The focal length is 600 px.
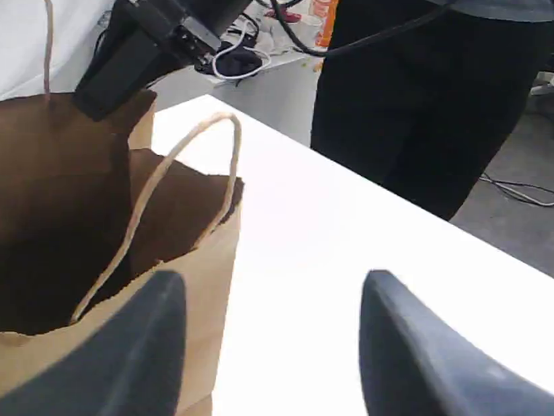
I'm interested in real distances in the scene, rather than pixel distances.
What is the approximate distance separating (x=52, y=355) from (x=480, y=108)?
2.587 feet

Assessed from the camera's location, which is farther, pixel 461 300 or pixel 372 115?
pixel 372 115

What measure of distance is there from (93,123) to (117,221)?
0.078 meters

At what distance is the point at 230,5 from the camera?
0.363 metres

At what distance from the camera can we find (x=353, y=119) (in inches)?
38.65

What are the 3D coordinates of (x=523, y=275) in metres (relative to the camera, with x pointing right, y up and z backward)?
(0.303, -0.082, -0.762)

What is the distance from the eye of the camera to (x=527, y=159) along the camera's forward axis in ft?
9.360

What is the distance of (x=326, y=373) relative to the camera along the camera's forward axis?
586 mm

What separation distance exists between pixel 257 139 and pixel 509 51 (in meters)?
0.380

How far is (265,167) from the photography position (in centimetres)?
86.9

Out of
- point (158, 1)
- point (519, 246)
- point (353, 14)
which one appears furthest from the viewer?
point (519, 246)

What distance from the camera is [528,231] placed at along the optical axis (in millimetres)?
2352

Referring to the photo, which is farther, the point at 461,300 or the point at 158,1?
the point at 461,300

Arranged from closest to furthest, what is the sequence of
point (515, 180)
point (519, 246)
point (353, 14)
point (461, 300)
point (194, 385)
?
point (194, 385)
point (461, 300)
point (353, 14)
point (519, 246)
point (515, 180)

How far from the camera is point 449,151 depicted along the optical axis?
3.175ft

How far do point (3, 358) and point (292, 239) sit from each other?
514 mm

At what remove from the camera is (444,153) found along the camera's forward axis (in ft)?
3.188

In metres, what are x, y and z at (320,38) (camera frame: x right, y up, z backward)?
(0.128, 0.498, -1.754)

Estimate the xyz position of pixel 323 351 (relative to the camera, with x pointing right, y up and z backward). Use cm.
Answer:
(4.6, -14.0, -60.7)

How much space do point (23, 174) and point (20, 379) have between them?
149 millimetres

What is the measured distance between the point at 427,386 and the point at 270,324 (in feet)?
1.809

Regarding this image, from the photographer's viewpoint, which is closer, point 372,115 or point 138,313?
point 138,313

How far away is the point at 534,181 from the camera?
2686mm
